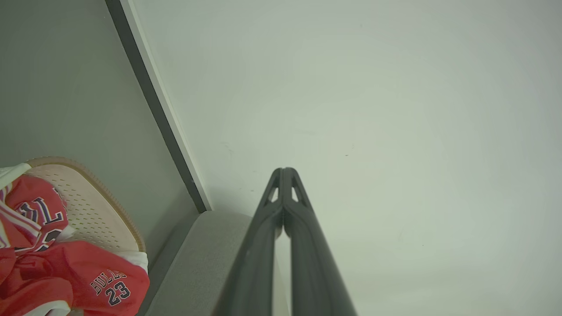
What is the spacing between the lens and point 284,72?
0.547 m

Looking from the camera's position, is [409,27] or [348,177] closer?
[409,27]

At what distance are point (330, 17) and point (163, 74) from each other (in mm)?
446

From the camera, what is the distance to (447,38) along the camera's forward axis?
47.9 cm

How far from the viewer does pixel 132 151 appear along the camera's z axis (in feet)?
1.922

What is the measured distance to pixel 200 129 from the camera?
0.640 m

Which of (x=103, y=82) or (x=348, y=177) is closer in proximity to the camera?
(x=103, y=82)

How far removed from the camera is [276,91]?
57.4 cm

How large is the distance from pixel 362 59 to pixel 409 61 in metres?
0.114

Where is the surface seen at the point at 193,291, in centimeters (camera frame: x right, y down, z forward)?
(-22.8, 32.1, 52.9)

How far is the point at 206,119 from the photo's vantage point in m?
0.623

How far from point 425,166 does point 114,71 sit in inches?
35.87

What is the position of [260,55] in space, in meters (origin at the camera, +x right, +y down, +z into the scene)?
(-0.055, -0.277, 0.526)

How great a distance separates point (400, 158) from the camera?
0.631 m

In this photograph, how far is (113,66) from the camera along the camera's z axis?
0.525 meters

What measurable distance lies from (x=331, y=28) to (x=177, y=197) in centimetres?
71.5

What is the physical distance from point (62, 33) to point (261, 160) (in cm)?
54.7

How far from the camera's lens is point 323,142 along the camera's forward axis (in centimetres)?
64.5

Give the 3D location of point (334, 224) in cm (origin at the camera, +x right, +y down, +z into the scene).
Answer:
(19.2, 21.4, 77.8)

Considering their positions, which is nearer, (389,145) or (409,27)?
(409,27)

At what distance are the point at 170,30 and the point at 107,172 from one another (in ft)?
1.252
